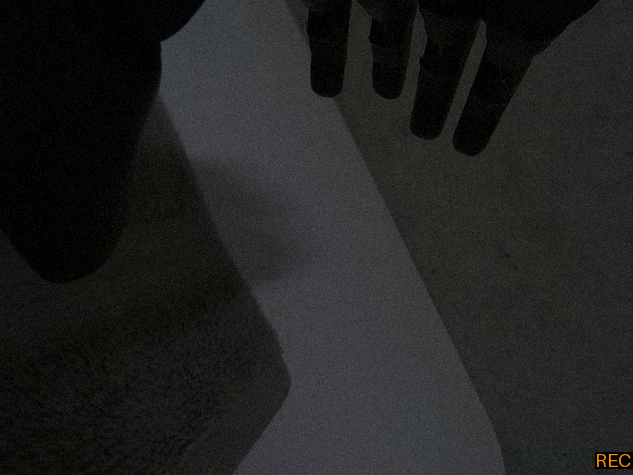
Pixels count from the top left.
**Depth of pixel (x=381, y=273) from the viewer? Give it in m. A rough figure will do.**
0.41

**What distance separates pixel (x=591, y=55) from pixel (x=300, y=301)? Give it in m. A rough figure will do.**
0.41

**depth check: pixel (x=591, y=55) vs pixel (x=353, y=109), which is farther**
pixel (x=353, y=109)

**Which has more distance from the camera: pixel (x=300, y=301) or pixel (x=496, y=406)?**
pixel (x=496, y=406)

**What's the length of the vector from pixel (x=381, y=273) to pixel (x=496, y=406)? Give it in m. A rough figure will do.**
0.27

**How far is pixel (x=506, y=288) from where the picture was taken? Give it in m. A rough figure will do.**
0.48

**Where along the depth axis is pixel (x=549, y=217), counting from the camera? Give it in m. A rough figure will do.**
0.45

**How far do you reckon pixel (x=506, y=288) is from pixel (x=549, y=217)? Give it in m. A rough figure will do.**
0.10

